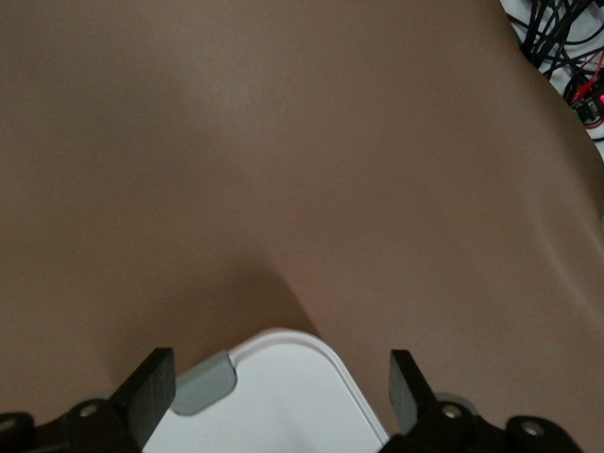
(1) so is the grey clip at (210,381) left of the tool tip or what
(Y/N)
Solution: Y
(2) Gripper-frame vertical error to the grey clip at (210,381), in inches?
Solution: down 3.4
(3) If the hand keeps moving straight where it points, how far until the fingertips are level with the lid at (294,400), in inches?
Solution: 6.3
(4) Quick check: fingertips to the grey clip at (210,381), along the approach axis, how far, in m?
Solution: 0.152
